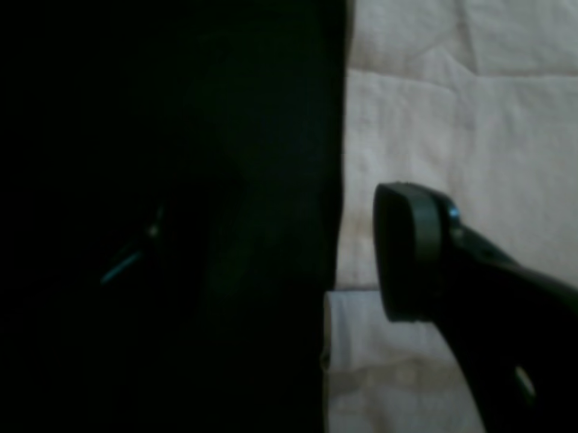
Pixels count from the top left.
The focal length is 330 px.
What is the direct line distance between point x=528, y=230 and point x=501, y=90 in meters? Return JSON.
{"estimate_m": 0.076}

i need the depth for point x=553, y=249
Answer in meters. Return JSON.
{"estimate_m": 0.170}

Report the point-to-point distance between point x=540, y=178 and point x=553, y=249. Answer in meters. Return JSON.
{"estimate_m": 0.039}

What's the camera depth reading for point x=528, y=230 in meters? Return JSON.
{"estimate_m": 0.171}

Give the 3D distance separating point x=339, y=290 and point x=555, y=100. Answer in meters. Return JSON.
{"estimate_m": 0.151}

